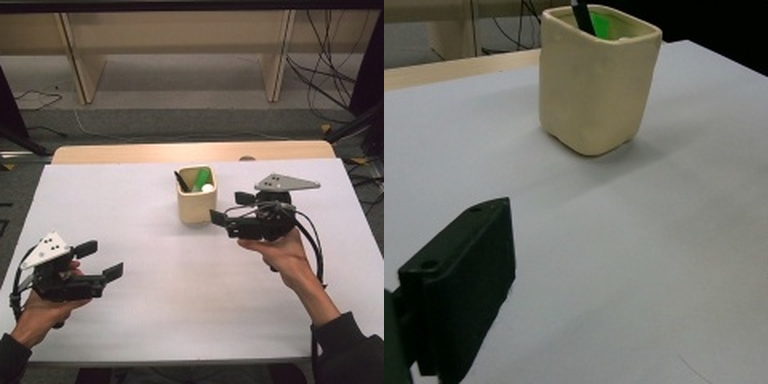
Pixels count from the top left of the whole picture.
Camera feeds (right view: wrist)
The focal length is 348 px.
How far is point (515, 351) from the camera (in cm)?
18.5
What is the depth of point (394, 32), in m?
2.065
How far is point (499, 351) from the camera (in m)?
0.184
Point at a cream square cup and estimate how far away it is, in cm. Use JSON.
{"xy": [597, 77], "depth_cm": 26.9}
